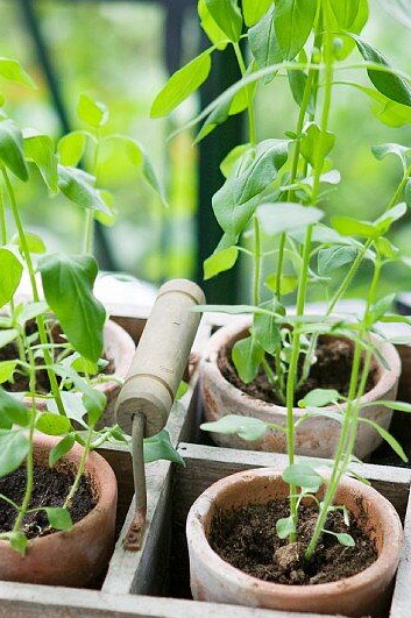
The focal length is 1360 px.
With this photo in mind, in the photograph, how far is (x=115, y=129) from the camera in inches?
104

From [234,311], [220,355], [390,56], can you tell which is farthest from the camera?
[390,56]

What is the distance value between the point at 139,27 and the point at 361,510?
2.14 meters

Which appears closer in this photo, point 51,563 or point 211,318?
point 51,563

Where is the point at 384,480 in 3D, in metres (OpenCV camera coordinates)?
(0.12, 0.12, 0.94)

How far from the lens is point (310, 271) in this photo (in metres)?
0.94

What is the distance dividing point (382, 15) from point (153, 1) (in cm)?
118

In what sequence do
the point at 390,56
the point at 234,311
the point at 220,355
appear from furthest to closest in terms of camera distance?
the point at 390,56 > the point at 220,355 > the point at 234,311

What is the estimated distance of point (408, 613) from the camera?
82cm

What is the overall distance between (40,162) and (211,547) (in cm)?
27

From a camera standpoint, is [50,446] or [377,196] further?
[377,196]

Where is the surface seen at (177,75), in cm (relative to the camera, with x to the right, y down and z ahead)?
(-2, -15, 88)

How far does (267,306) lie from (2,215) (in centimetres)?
19

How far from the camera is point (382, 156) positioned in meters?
0.94

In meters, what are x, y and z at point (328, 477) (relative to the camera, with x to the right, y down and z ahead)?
(0.08, 0.11, 0.91)

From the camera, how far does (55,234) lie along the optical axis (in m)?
2.84

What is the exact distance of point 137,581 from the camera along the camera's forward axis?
862 mm

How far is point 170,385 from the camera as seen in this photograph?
86cm

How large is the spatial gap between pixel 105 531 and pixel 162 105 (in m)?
0.28

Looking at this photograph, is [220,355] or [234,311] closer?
[234,311]

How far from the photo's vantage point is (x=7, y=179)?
33.5 inches

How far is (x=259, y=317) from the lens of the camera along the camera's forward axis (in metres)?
0.93

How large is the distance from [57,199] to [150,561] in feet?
6.70
